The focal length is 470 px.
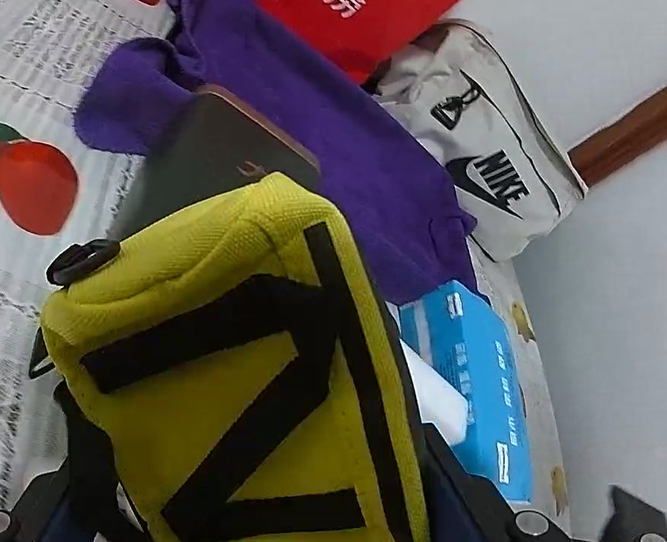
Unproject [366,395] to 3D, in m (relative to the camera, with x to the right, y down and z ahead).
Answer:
(0.007, 0.024, 0.089)

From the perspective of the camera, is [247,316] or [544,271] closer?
[247,316]

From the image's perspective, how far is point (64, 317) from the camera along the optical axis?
82 mm

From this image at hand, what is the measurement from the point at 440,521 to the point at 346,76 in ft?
1.346

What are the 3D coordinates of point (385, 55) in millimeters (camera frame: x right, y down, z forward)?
(56, -209, 418)

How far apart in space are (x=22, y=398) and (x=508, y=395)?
0.294m

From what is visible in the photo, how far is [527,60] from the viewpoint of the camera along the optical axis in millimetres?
594

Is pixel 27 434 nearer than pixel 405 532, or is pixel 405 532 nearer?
pixel 405 532

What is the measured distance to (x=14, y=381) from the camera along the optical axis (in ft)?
0.447

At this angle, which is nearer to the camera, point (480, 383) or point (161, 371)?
point (161, 371)

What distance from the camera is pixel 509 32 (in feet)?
1.804

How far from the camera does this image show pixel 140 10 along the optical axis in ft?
0.983

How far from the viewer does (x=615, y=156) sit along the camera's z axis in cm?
71.9

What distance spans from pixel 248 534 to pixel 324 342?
0.181 feet

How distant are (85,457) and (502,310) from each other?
0.552 meters

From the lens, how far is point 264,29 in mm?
371

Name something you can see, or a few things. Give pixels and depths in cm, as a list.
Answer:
- blue tissue pack (476, 395): 27.9 cm
- purple towel (314, 123): 39.5 cm
- grey fabric waist bag (487, 151): 50.4 cm

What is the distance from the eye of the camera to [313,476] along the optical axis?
0.309 feet
